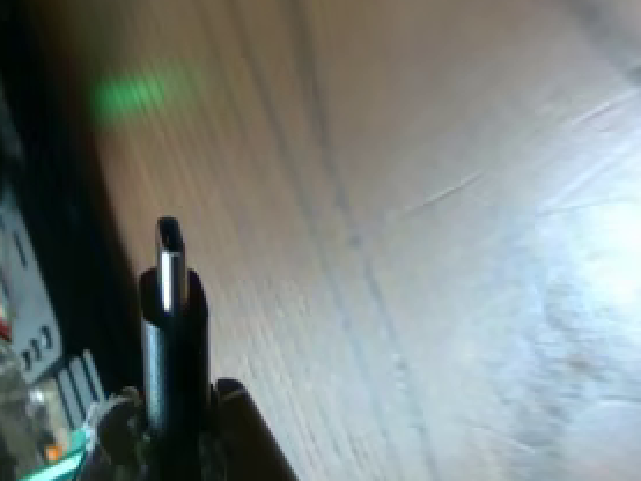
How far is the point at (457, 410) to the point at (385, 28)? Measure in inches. 2.9 inches.
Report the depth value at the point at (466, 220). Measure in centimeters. 14.2 centimeters.
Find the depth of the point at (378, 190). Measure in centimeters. 15.8 centimeters.
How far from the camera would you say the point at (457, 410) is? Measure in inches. 6.2 inches.
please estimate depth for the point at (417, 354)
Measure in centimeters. 16.1 centimeters.
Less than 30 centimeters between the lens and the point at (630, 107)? Yes.
